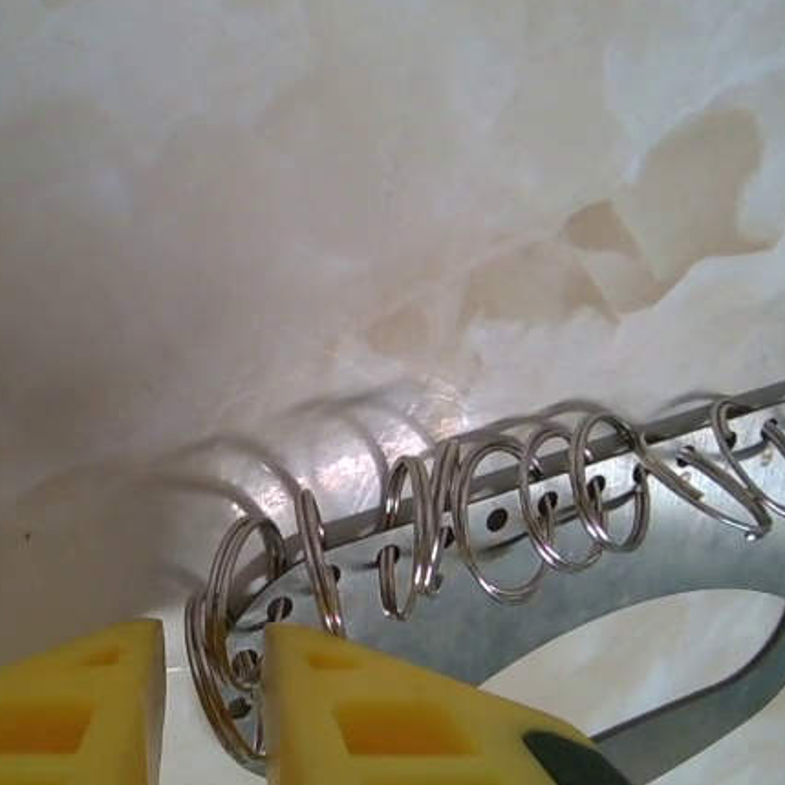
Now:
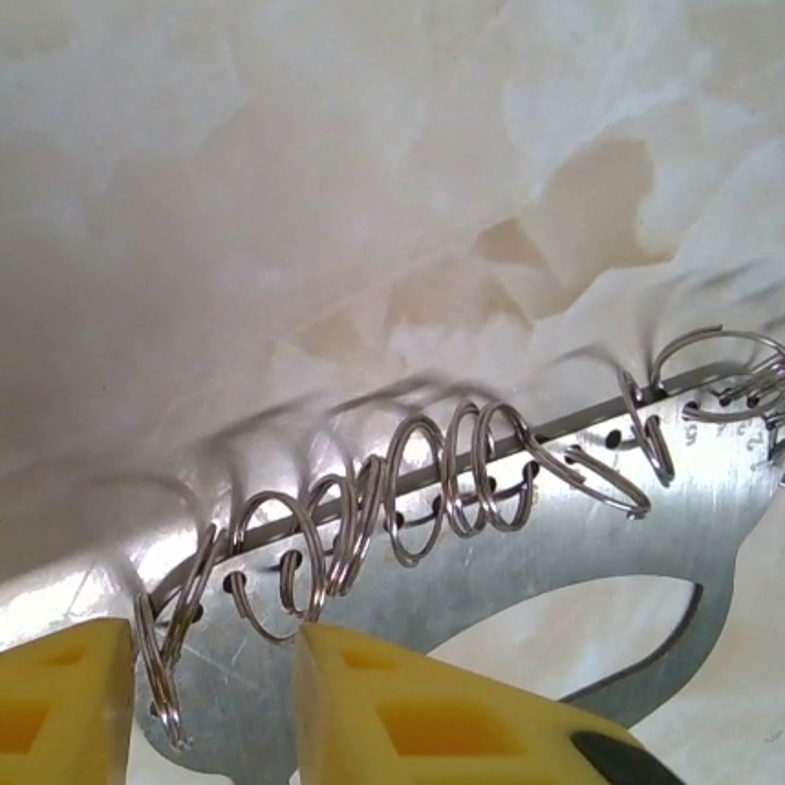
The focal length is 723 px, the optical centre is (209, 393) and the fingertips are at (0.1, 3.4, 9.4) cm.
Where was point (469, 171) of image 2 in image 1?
[559, 145]
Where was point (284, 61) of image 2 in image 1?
[362, 13]
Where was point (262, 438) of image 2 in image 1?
[325, 438]
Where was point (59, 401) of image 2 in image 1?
[98, 403]
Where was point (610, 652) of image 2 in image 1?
[680, 671]
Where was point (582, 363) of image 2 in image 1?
[672, 362]
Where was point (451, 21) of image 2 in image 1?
out of view
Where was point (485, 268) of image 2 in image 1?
[572, 255]
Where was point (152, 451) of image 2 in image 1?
[204, 452]
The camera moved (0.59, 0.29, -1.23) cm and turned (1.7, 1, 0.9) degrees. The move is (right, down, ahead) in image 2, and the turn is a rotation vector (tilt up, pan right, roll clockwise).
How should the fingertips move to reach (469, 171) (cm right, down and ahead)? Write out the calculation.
Match in image 1: (559, 145)
Lens distortion: small
Corrected for the turn = (559, 145) rotated by (-1.7, -1, -0.9) degrees = (537, 165)
Parallax in x = 537 − 469 = 68 px
Pixels from centre = 537 − 209 = 328 px
Depth = (focal length × move right − pixels from centre × move ahead) ÷ parallax = (723 × 0.59 − 328 × (-1.23)) ÷ 68 = (426.57 − (-403.44)) ÷ 68 = 830.01 ÷ 68 = 12.2 cm
Right of the camera = (x − centre x) × depth ÷ focal length = (469 − 209) × 12.2 ÷ 723 = 4.4 cm
Down from the camera = (y − centre y) × depth ÷ focal length = (171 − 393) × 12.2 ÷ 723 = -3.7 cm
From the fingertips = (right, down, depth) − fingertips = (4.4, -3.7, 12.2) − (0.1, 3.4, 9.4) = (4.3, -7.1, 2.8) cm
Between the fingers? no
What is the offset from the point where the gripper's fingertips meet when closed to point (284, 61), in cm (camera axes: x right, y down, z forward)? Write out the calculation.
Match in image 1: (362, 13)
Lens distortion: small
Corrected for the turn = (362, 13) rotated by (-1.7, -1, -0.9) degrees = (341, 39)
Parallax in x = 341 − 284 = 57 px
Pixels from centre = 341 − 209 = 132 px
Depth = (focal length × move right − pixels from centre × move ahead) ÷ parallax = (723 × 0.59 − 132 × (-1.23)) ÷ 57 = (426.57 − (-162.36)) ÷ 57 = 588.93 ÷ 57 = 10.3 cm
Right of the camera = (x − centre x) × depth ÷ focal length = (284 − 209) × 10.3 ÷ 723 = 1.1 cm
Down from the camera = (y − centre y) × depth ÷ focal length = (61 − 393) × 10.3 ÷ 723 = -4.7 cm
From the fingertips = (right, down, depth) − fingertips = (1.1, -4.7, 10.3) − (0.1, 3.4, 9.4) = (1.0, -8.1, 0.9) cm
Between the fingers? no
